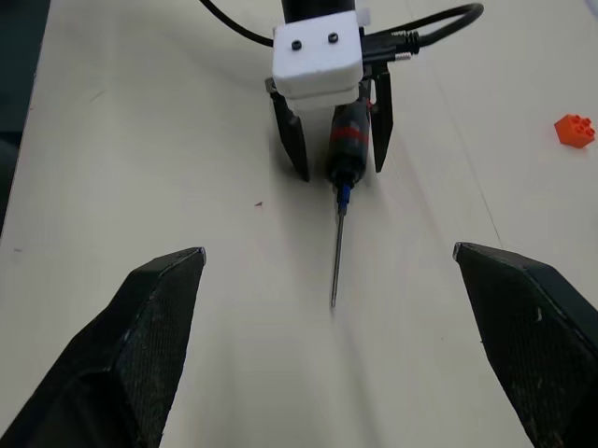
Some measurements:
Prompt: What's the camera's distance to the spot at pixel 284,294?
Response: 268mm

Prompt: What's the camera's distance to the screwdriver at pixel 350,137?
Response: 299mm

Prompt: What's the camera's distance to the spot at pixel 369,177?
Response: 333mm

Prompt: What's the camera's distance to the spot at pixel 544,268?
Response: 73mm

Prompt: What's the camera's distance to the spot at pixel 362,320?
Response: 274mm

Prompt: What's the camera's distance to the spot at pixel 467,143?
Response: 393mm

